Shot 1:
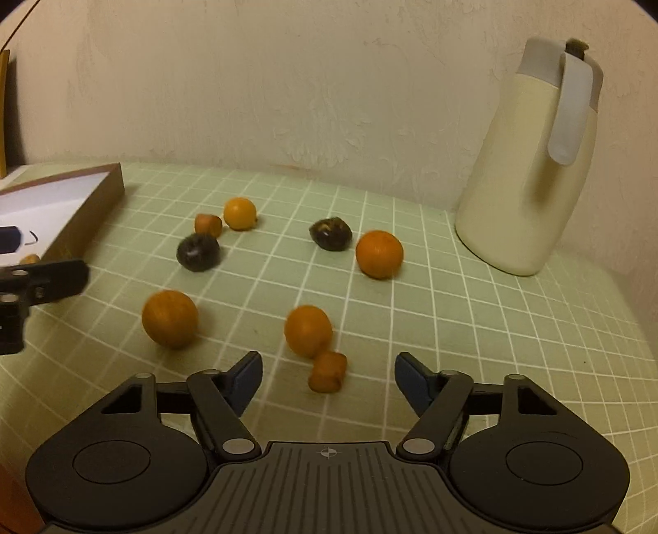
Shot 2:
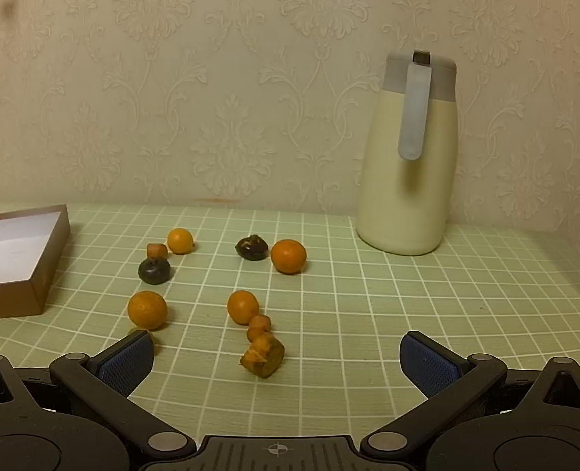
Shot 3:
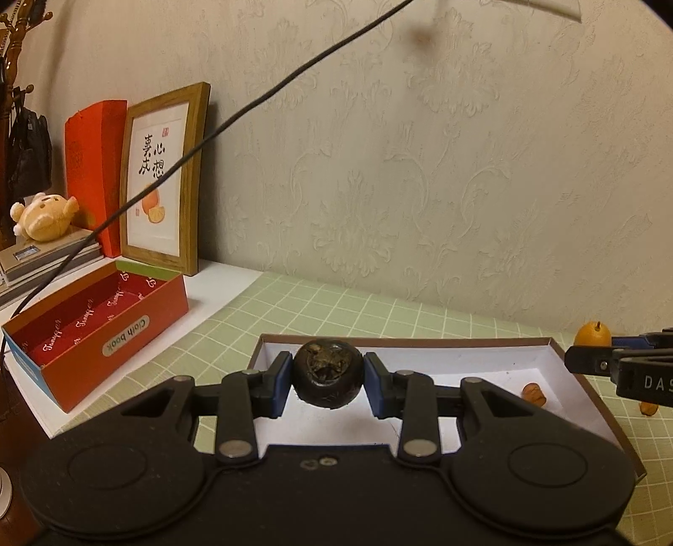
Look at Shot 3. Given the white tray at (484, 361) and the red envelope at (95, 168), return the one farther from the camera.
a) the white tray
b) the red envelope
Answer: b) the red envelope
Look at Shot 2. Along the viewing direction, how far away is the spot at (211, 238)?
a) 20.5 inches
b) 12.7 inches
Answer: a) 20.5 inches
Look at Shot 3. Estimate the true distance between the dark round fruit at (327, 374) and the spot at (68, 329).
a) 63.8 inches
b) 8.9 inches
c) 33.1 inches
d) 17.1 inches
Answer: d) 17.1 inches
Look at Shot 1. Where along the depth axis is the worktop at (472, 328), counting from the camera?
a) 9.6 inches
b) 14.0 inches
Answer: a) 9.6 inches
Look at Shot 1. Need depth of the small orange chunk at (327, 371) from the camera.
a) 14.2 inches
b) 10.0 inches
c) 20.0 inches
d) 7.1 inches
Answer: d) 7.1 inches
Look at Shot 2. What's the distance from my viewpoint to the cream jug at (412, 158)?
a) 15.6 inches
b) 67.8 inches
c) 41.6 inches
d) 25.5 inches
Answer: a) 15.6 inches
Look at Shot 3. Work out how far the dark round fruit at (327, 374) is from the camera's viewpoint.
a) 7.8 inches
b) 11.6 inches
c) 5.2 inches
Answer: c) 5.2 inches
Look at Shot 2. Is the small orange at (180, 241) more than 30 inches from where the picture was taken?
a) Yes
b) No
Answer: b) No
